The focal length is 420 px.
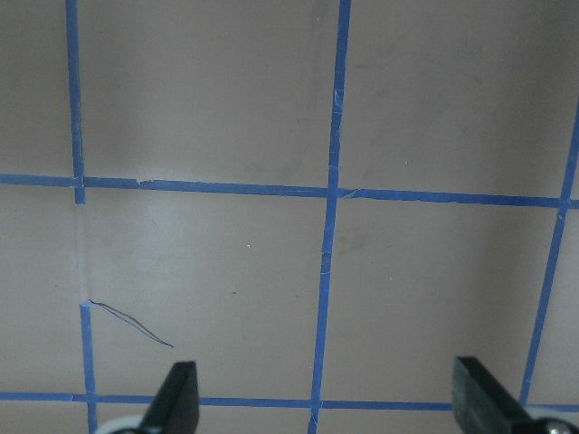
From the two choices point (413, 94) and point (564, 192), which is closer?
point (413, 94)

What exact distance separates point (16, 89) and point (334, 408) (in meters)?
0.46

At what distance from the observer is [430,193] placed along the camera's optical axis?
0.42m

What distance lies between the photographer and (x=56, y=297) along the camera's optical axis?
1.418 feet

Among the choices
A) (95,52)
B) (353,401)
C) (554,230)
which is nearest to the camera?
(95,52)

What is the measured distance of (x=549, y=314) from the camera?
0.46 meters

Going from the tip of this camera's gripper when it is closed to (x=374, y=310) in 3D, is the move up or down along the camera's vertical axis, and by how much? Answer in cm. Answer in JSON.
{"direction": "down", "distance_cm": 4.2}

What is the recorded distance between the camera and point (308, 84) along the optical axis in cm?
39.3

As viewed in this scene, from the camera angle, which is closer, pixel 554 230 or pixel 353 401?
pixel 554 230

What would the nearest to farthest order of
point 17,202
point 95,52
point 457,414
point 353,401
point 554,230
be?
point 457,414 → point 95,52 → point 17,202 → point 554,230 → point 353,401

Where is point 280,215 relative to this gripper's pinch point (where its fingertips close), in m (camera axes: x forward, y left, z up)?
(0.261, 0.022, 0.059)

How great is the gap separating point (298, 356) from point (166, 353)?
0.466 ft

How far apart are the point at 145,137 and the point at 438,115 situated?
0.921 feet

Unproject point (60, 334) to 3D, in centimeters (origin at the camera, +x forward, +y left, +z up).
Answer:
(44.2, 24.4, -12.4)

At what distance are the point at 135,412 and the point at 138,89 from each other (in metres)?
0.35

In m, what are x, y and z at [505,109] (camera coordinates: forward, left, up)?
(0.405, -0.206, 0.104)

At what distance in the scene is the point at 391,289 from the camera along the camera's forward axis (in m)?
0.44

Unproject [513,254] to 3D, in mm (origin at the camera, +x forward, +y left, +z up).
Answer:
(440, -232, -39)

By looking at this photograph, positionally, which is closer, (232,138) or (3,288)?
(232,138)

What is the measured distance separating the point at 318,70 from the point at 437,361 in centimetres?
33.4

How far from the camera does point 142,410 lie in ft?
1.53

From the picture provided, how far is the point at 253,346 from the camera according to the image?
0.45 meters

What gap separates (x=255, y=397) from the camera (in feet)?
1.53

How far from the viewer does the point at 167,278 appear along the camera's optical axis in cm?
43.2

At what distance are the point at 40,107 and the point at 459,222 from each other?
420mm

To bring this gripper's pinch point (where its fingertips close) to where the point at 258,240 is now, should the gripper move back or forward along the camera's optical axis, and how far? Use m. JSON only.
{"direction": "forward", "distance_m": 0.266}

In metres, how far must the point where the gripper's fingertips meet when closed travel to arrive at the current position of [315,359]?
0.32
